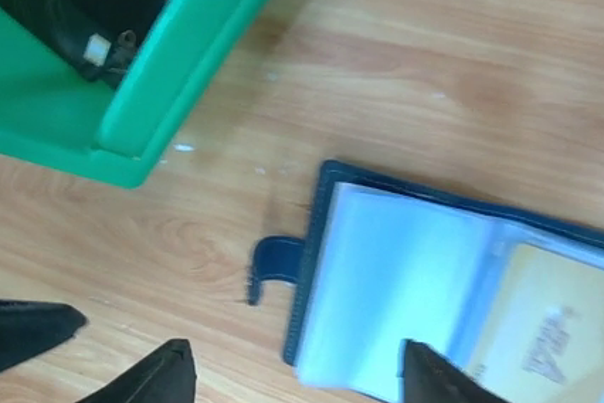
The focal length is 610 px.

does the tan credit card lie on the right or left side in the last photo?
right
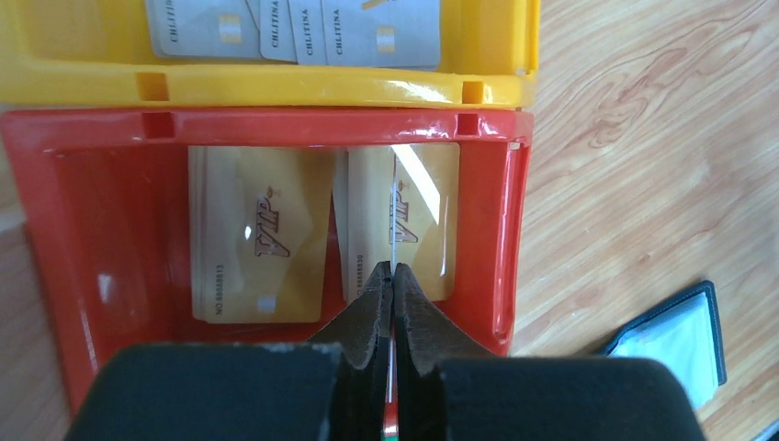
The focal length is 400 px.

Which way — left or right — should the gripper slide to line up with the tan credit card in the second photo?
left
